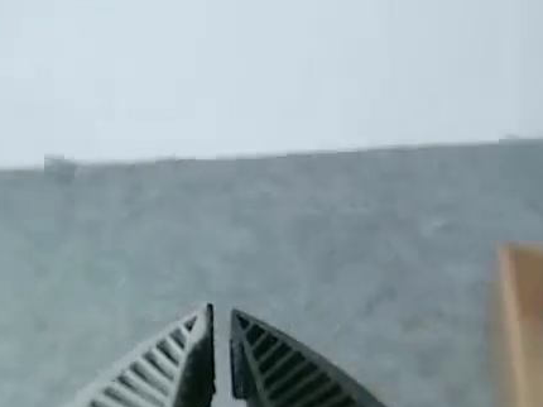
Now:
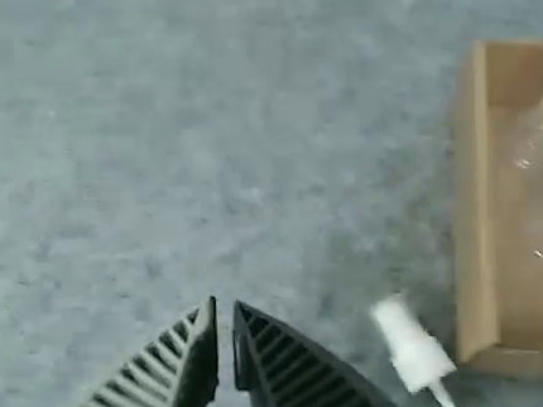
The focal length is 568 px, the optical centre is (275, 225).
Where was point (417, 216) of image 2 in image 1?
[456, 405]
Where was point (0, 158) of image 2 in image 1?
[63, 317]
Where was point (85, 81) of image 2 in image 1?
[152, 261]
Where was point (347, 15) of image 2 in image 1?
[387, 230]
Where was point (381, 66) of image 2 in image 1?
[418, 272]
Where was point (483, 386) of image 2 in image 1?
out of view
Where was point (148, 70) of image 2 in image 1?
[209, 256]
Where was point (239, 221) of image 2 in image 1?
hidden
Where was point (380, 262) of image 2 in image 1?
out of view
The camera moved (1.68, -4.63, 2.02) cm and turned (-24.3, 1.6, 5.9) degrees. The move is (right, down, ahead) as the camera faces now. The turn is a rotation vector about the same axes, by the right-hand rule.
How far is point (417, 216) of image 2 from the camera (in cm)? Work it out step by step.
Match in image 1: (456, 405)
Lens distortion: small
With the camera's turn undone = (456, 405) rotated by (24.3, -1.6, -5.9) degrees = (437, 140)
Disparity in y = 140 − 216 = -76 px
Pixels from centre = 140 − 225 = -85 px
Depth = (focal length × move down − pixels from centre × move ahead) ÷ disparity = (568 × (-4.63) − (-85) × 2.02) ÷ (-76) = (-2629.84 − (-171.7)) ÷ (-76) = -2458.14 ÷ (-76) = 32.3 cm
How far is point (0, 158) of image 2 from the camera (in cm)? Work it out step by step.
Match in image 1: (63, 317)
Lens distortion: small
With the camera's turn undone = (63, 317) rotated by (24.3, -1.6, -5.9) degrees = (40, 95)
Disparity in y = 95 − 158 = -63 px
Pixels from centre = 95 − 225 = -130 px
Depth = (focal length × move down − pixels from centre × move ahead) ÷ disparity = (568 × (-4.63) − (-130) × 2.02) ÷ (-63) = (-2629.84 − (-262.6)) ÷ (-63) = -2367.24 ÷ (-63) = 37.6 cm
